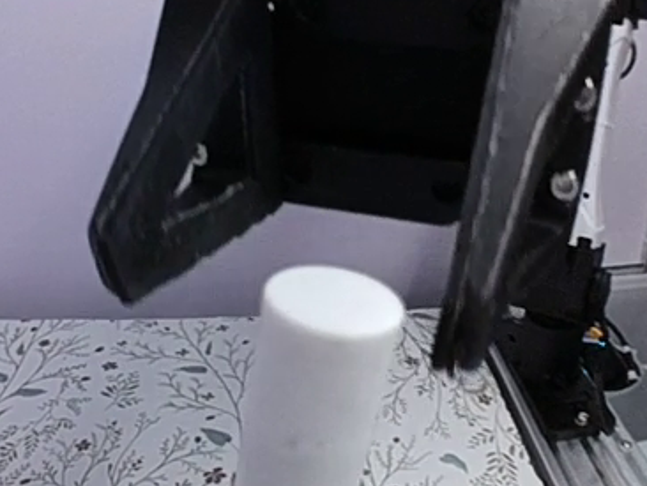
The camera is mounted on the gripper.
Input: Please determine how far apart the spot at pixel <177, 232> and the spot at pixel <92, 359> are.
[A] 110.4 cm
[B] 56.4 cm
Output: B
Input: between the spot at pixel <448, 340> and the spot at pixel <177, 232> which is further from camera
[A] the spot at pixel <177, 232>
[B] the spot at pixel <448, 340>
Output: A
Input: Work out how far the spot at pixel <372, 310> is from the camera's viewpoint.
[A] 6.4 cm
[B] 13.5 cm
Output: A
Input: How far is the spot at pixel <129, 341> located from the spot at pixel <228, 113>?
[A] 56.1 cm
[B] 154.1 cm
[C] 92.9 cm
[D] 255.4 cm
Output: A
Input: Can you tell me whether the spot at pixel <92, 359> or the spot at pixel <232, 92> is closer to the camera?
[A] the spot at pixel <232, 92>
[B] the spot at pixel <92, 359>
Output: A
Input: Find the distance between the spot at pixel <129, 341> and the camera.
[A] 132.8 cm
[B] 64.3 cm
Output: B
